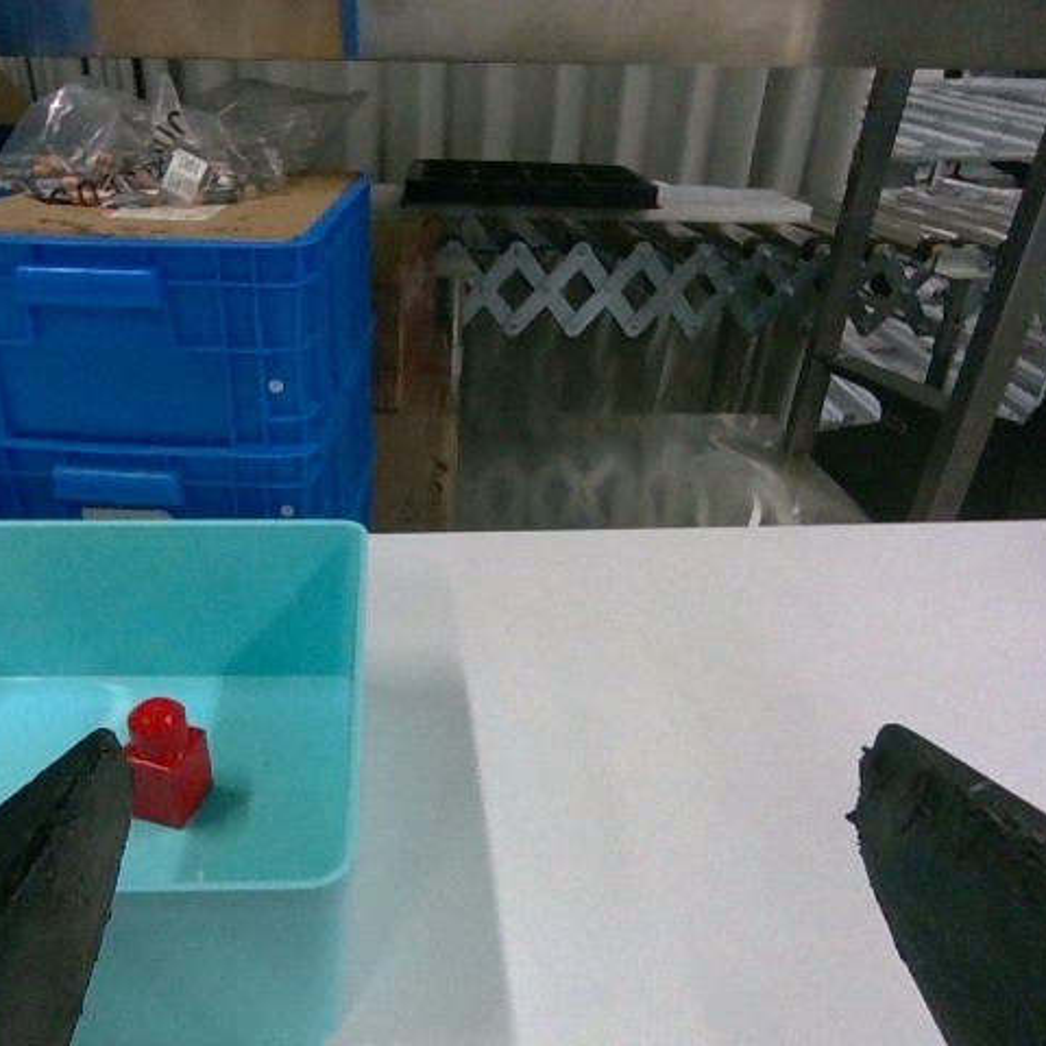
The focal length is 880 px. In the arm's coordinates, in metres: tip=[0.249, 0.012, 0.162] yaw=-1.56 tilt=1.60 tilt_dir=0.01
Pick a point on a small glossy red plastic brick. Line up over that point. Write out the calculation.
Small glossy red plastic brick: at (168, 750)
Going straight down, the gripper lands: below the picture
Error right in the picture ≈ -0.116 m
Error up in the picture ≈ 0.220 m
Picture right, in the arm's axes = (cos(yaw), sin(yaw)) = (cos(-1.56), sin(-1.56)) = (0.011, -1.000)
Picture up, in the arm's axes = (-sin(yaw), cos(yaw)) = (1.000, 0.011)
Move = error right × picture right + error up × picture up = -0.116 × (0.011, -1.000) + 0.220 × (1.000, 0.011) = (0.219, 0.118) m
New position = tip + move = (0.249, 0.012) + (0.219, 0.118) = (0.468, 0.130) m
Distance to move = √(0.219² + 0.118²) = 0.249 m
Already lined up (within 0.02 m)? 0.249 ≥ 0.02, so no
